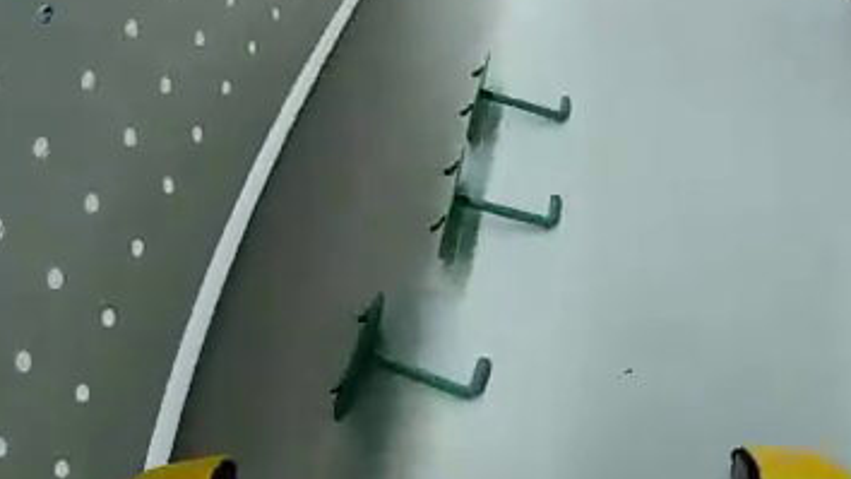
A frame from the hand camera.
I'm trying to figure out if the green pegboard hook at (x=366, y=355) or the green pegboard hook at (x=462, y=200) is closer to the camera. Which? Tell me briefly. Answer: The green pegboard hook at (x=366, y=355) is closest.
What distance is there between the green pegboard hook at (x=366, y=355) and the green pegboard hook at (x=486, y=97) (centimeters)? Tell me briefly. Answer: 12.6 centimetres or so.
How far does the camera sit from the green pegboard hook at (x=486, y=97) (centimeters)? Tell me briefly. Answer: Depth: 22.6 centimetres.
